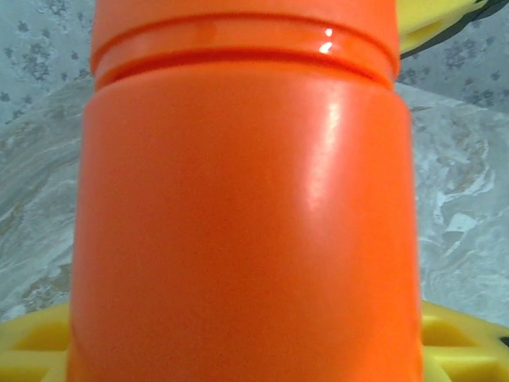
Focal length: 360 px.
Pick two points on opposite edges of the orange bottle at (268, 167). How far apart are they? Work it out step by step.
Actual span ≈ 5.5 cm
Edges: (80, 167), (411, 167)
Span in the image = 411 - 80 = 331 px
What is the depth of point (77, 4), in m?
0.477
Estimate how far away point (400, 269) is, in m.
0.053
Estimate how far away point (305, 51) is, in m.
0.050
